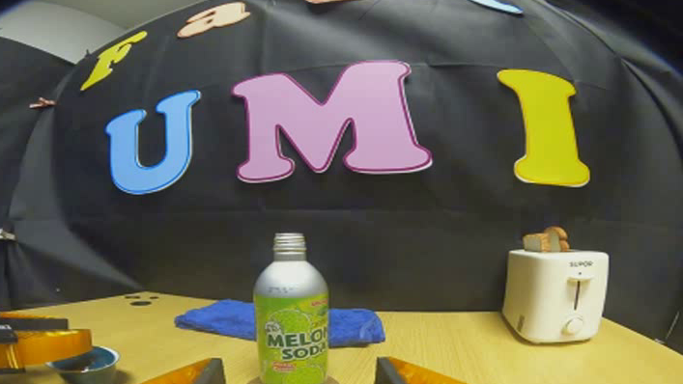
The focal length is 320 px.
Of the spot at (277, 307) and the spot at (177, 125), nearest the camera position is the spot at (277, 307).
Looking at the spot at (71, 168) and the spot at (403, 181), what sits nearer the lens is the spot at (403, 181).
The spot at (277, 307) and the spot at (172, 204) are 546 mm apart.
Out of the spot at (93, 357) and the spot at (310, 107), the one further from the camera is the spot at (310, 107).
